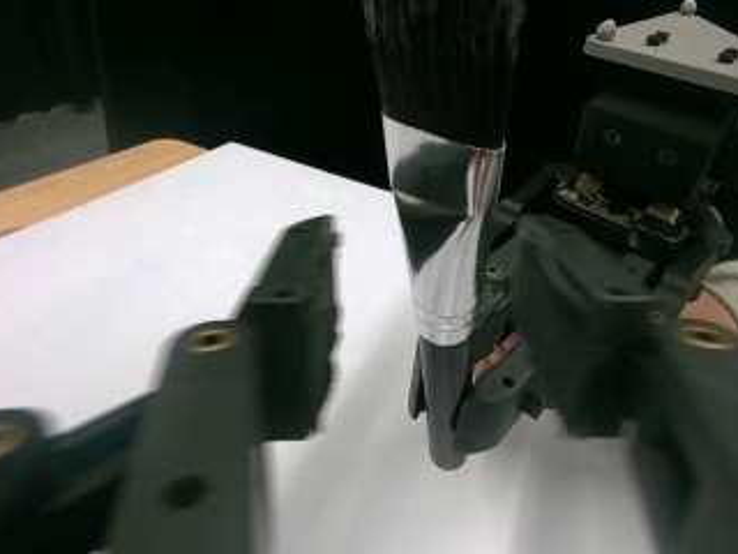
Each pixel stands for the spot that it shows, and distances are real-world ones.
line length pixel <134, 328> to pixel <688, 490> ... 31.6 cm.
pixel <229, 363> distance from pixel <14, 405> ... 25.0 cm.
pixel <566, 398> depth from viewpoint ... 8.8 cm.
